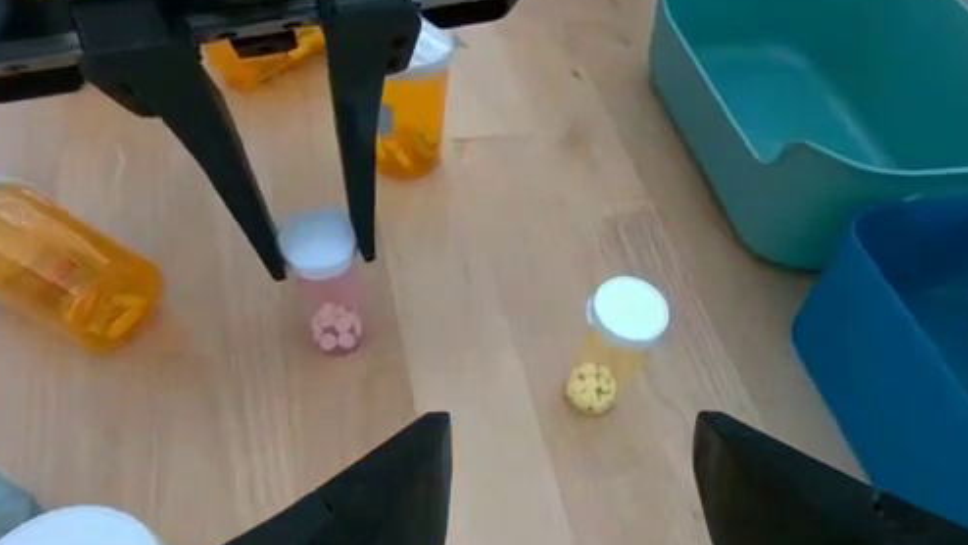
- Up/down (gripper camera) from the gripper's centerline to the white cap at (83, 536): down
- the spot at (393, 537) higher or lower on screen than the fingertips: lower
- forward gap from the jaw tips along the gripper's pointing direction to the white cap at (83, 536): 3 cm
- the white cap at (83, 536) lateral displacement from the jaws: left 11 cm
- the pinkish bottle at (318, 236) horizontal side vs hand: left
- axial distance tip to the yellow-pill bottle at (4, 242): 13 cm
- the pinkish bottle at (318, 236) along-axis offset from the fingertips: 11 cm
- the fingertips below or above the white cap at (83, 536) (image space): above
